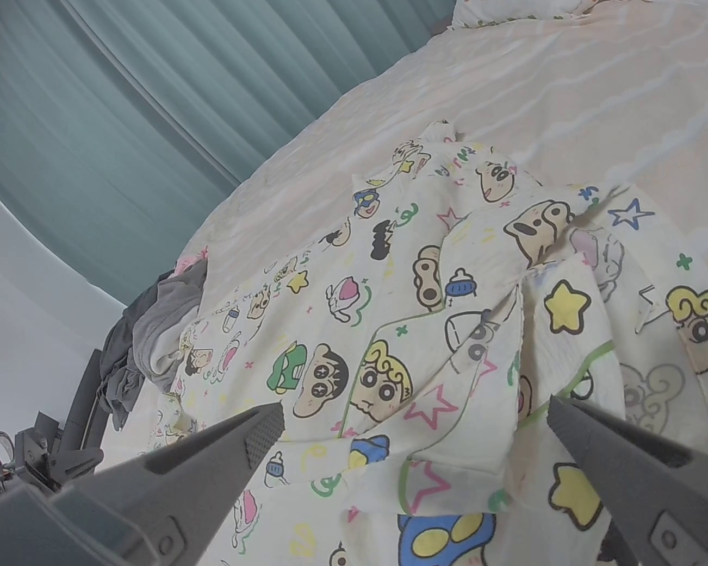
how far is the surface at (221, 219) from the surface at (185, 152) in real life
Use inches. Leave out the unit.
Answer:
28.5
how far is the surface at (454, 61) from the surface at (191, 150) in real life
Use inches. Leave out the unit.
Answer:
58.1
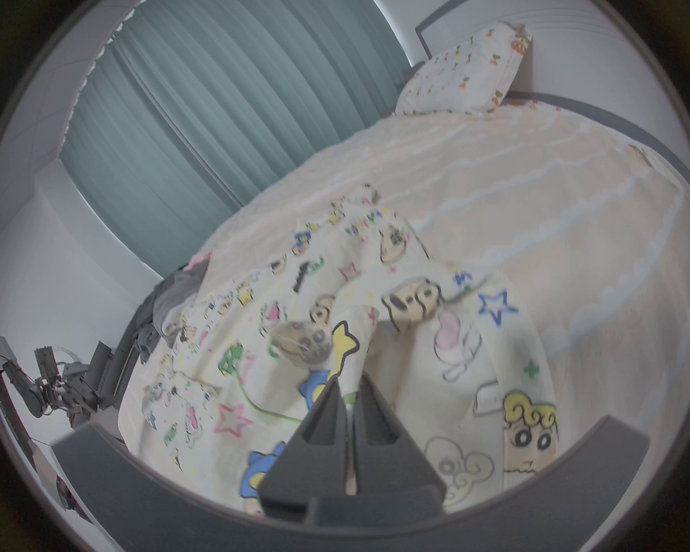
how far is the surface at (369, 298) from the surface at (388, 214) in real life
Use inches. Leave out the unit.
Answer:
4.5
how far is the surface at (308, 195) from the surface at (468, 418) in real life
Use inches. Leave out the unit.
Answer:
18.7
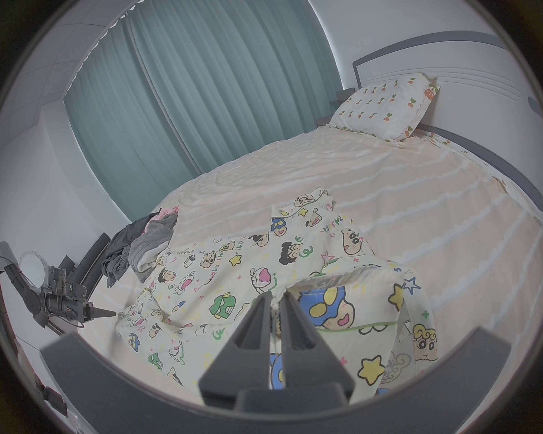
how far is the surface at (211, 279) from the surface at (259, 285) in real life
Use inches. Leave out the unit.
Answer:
3.6
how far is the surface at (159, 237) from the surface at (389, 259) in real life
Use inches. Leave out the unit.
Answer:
25.1
